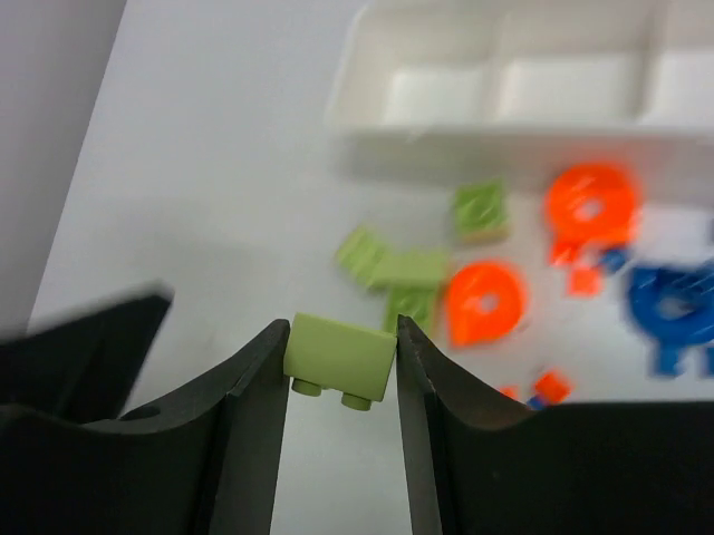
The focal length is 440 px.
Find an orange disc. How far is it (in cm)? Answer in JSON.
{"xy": [486, 292], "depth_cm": 27.0}
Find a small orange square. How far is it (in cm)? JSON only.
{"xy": [553, 387], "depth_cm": 25.2}
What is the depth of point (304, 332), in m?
0.125
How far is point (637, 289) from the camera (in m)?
0.241
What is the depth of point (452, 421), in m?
0.063
